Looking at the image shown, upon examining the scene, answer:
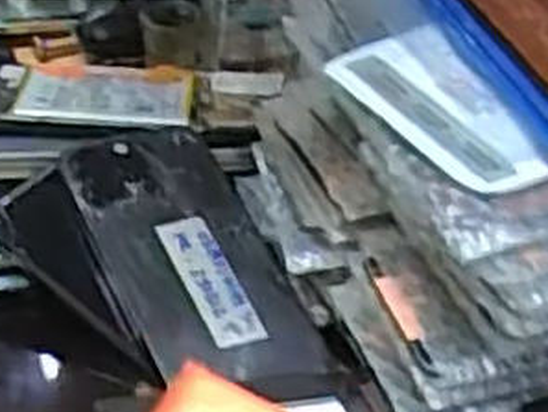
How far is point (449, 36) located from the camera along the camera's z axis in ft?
1.496

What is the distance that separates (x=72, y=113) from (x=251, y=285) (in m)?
0.149

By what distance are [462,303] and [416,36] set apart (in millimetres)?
107

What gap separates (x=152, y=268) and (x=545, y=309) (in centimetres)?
19.5

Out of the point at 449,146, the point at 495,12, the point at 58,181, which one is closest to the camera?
the point at 449,146

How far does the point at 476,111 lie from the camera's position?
0.430 metres

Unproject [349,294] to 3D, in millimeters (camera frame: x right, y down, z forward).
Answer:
(31, 36, 486)

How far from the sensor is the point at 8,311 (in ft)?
1.696

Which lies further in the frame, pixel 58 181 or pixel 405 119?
pixel 58 181

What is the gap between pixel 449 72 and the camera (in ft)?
1.452

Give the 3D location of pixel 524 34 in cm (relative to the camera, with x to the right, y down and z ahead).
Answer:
(9.5, -6.5, 44.4)

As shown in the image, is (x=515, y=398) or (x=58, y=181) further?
(x=58, y=181)

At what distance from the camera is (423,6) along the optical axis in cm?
47.2

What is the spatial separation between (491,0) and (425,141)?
0.080 meters

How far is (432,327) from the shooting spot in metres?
0.432

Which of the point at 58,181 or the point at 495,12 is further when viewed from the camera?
the point at 58,181

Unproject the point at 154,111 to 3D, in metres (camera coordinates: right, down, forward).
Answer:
(-0.063, -0.049, 0.601)

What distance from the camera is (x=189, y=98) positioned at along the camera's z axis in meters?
0.620

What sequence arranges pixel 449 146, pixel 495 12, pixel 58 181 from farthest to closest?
pixel 58 181 > pixel 495 12 > pixel 449 146

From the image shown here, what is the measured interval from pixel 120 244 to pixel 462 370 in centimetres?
17.6

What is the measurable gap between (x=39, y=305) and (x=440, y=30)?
0.213 metres

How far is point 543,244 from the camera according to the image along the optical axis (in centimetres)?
38.9

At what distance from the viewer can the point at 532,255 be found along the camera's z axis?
388 millimetres
